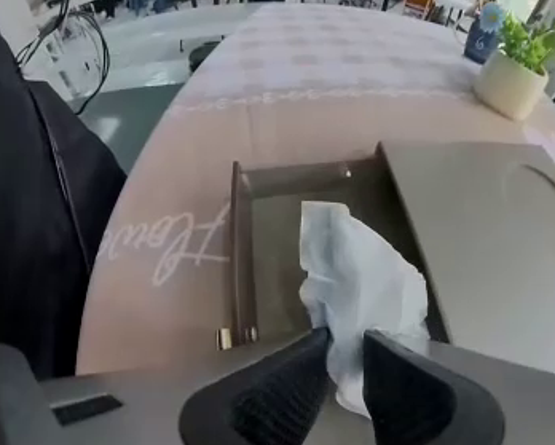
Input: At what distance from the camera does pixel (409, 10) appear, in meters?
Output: roughly 2.415 meters
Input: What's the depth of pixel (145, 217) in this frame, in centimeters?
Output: roughly 21.5 centimeters
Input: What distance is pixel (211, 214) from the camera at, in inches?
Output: roughly 8.2 inches
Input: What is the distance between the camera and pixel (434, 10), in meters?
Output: roughly 2.498 meters
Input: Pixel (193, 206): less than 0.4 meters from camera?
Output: yes
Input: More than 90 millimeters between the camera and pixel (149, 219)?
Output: yes
